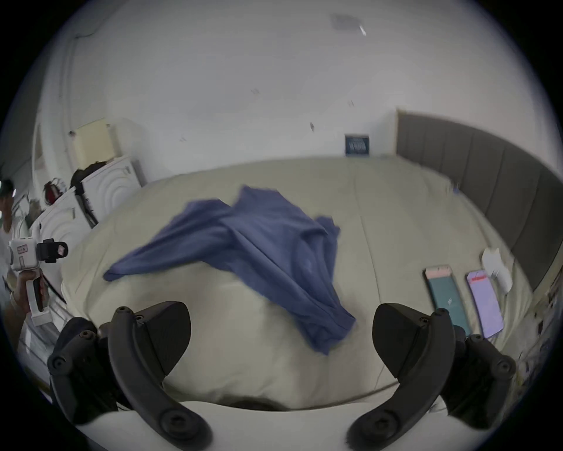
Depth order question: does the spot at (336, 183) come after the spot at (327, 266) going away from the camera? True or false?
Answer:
true
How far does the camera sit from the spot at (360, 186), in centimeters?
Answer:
~53.9 centimeters
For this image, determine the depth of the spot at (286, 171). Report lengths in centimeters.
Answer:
~75.9 centimeters
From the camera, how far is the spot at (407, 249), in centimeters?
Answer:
~29.6 centimeters
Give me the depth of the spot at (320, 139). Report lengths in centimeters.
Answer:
~100.5 centimeters
